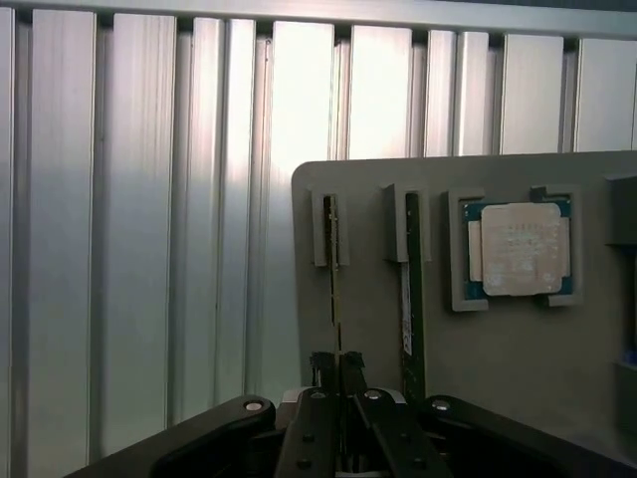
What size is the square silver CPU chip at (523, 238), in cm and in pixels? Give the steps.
Physical size: about 4.2 cm
Opposite edges: (522, 203), (525, 294)
Size in pixels = sqrt((525 - 522)^2 + (294 - 203)^2) = 91 px
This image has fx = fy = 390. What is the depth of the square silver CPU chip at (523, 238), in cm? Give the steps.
Distance = focal length * physical size / size in pixels = 390 * 4.2 / 91 = 18.0 cm
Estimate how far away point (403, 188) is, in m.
0.170
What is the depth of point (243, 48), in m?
0.197
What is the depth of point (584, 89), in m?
0.202
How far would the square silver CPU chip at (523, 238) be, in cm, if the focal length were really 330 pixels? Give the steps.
Distance = focal length * physical size / size in pixels = 330 * 4.2 / 91 = 15.2 cm
